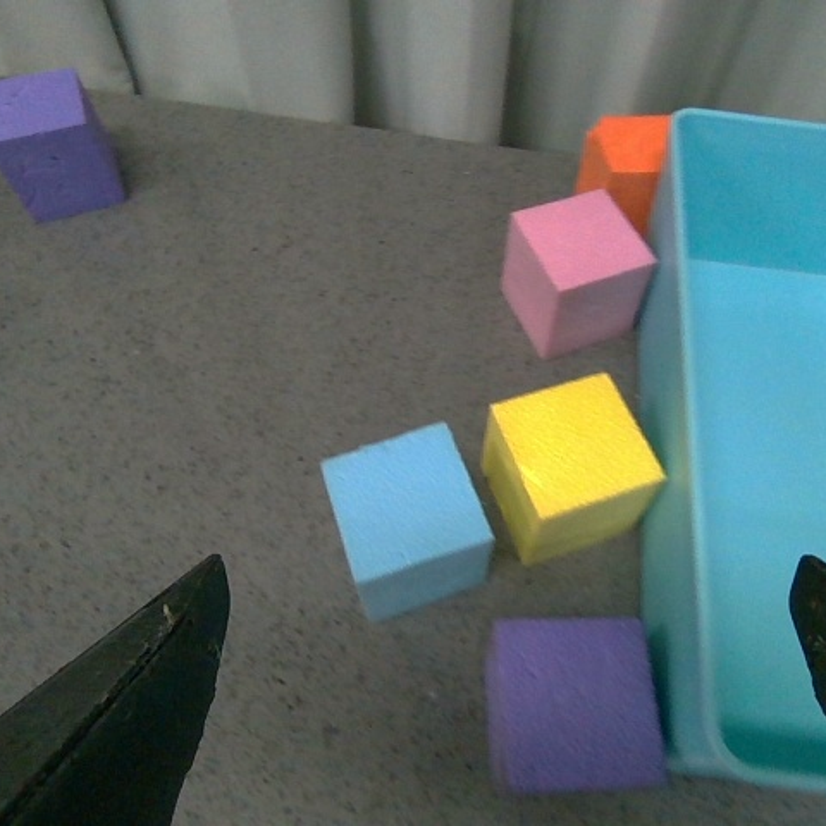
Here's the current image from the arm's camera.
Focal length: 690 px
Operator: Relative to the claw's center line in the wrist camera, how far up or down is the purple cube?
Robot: 143 millimetres down
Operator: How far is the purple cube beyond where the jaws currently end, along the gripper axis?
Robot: 88 millimetres
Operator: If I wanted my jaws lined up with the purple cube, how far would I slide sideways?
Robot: 40 millimetres to the right
